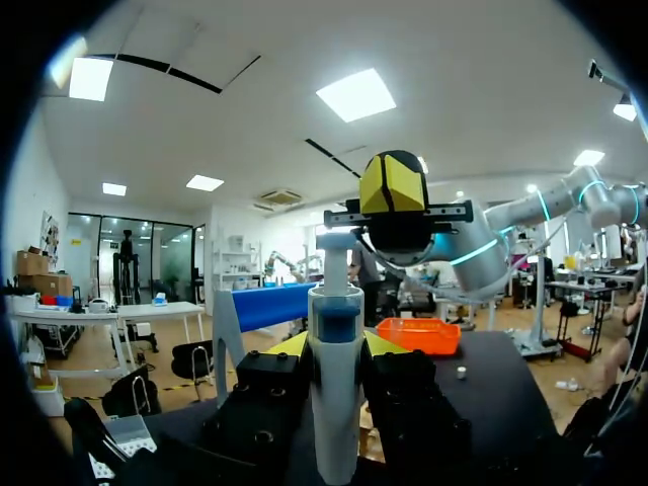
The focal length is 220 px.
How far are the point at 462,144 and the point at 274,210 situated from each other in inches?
172.06

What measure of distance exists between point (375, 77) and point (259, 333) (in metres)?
3.70

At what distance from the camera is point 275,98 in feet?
5.29

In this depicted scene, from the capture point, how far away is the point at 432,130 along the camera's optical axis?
2.11 m

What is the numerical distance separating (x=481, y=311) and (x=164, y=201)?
23.806ft

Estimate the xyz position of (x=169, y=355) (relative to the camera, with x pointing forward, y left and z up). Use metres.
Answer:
(1.837, 2.025, -1.261)

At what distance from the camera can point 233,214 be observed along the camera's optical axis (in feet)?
15.86

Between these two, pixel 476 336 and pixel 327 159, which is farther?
pixel 327 159

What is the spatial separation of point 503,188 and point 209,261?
675.6 cm

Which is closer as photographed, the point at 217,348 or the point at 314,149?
the point at 217,348

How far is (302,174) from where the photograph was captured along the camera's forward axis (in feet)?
11.23

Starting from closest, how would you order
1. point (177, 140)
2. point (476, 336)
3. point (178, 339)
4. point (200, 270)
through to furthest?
point (476, 336)
point (177, 140)
point (178, 339)
point (200, 270)

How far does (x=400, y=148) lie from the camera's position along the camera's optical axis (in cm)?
261.1

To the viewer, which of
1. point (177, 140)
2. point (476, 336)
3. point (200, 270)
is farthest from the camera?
point (200, 270)

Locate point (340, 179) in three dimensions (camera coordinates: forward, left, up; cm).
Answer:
(372.6, -11.5, 132.9)

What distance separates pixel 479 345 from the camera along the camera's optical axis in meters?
0.59

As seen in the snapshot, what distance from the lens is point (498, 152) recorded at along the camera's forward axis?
227.3cm

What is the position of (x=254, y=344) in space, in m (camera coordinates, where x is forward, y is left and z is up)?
(2.661, 1.109, -1.273)

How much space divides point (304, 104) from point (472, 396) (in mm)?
2366

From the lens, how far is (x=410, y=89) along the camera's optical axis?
149.1 cm

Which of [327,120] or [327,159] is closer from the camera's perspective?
[327,120]

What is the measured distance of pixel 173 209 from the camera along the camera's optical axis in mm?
4266

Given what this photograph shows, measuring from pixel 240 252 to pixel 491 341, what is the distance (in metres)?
4.90
